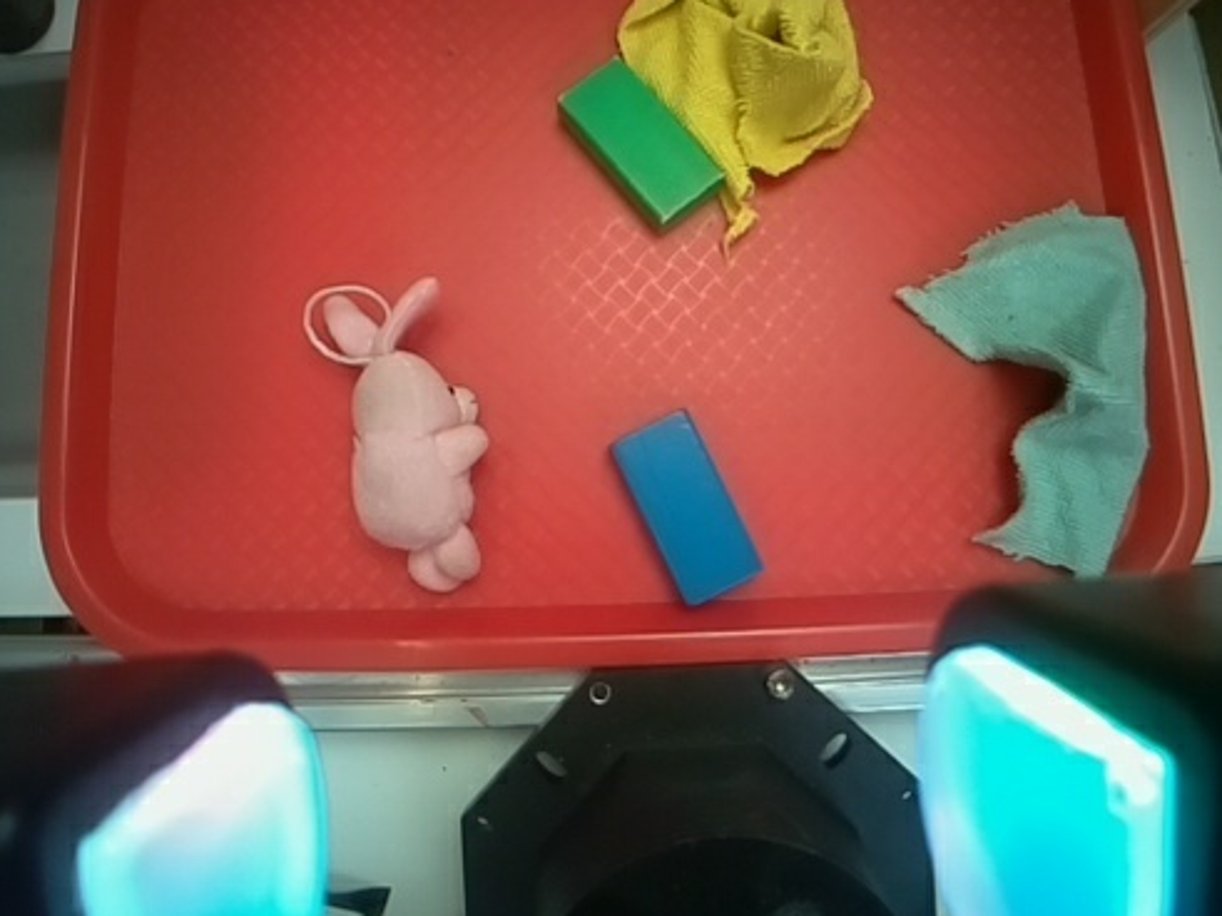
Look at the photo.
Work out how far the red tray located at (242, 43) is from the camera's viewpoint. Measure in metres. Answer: It's roughly 0.304 m from the lens.
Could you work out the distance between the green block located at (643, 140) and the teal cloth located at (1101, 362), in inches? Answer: About 7.0 in, straight-line.
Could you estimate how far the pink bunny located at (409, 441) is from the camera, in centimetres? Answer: Somewhere near 25.8 cm.
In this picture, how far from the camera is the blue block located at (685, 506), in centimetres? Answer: The depth is 27.7 cm.
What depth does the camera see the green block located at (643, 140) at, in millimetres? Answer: Roughly 289 mm.
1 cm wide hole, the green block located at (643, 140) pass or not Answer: Nope
